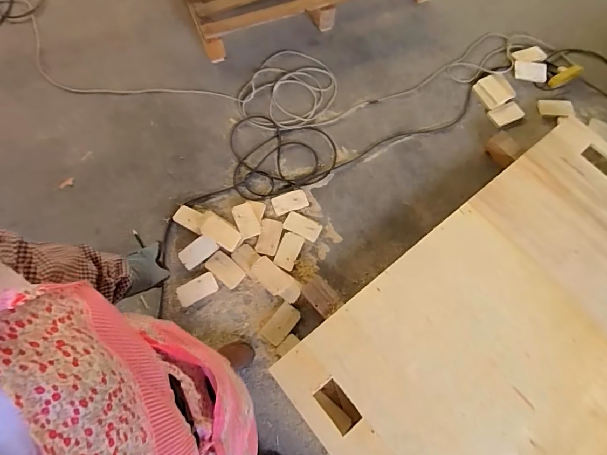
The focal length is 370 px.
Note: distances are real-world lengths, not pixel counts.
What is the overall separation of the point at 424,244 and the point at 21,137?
5.368 ft

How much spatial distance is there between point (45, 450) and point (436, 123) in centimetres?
170.3

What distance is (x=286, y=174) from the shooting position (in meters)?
1.521

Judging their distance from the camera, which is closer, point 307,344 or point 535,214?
point 307,344

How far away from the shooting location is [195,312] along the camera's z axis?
4.263 ft

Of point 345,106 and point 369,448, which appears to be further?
point 345,106

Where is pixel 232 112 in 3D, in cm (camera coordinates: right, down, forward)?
(-30.5, -49.5, 160.5)

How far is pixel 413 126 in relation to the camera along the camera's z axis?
1.628 m

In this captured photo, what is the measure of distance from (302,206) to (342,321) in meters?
0.468

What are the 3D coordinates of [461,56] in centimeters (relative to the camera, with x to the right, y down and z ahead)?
(74.9, -80.8, 176.6)

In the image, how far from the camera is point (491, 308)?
50.15 inches

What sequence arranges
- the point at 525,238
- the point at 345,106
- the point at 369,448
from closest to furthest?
1. the point at 369,448
2. the point at 525,238
3. the point at 345,106

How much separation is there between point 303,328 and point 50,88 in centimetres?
144.4

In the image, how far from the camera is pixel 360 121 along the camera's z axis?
1.633 metres

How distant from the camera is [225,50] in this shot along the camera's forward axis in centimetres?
164.5

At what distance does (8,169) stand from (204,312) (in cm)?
96.9

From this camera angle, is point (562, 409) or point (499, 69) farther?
point (499, 69)

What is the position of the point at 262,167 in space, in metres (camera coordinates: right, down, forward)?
(-0.165, -0.242, 1.515)

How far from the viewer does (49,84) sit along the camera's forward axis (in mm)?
1586

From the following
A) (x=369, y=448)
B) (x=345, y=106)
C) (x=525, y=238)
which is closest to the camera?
(x=369, y=448)

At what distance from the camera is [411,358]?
1.208 m

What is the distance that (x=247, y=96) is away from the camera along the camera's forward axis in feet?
5.372

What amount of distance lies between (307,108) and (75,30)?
113.6 cm
